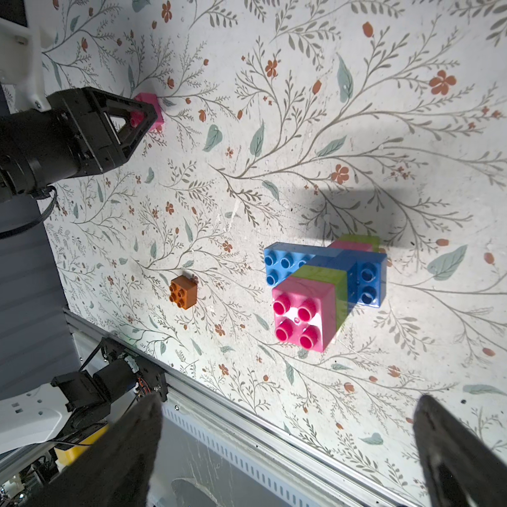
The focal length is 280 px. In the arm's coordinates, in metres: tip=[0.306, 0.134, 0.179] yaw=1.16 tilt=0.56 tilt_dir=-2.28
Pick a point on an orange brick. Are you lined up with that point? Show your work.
Orange brick: pixel (183, 292)
Spot straight below the gripper: (383, 281)
Gap right in the image ≈ -0.266 m
Gap up in the image ≈ -0.091 m
Image right, in the arm's axes = (cos(yaw), sin(yaw)) = (cos(1.16), sin(1.16)) = (0.399, 0.917)
Image up, in the arm's axes = (-sin(yaw), cos(yaw)) = (-0.917, 0.399)
Move = gap right × image right + gap up × image up = -0.266 × (0.399, 0.917) + (-0.091) × (-0.917, 0.399) = (-0.023, -0.280) m
New position = tip + move = (0.306, 0.134) + (-0.023, -0.280) = (0.283, -0.146) m
Distance to move = √((-0.023)² + (-0.280)²) = 0.281 m
Lined up (within 0.02 m)? 0.281 ≥ 0.02, so no
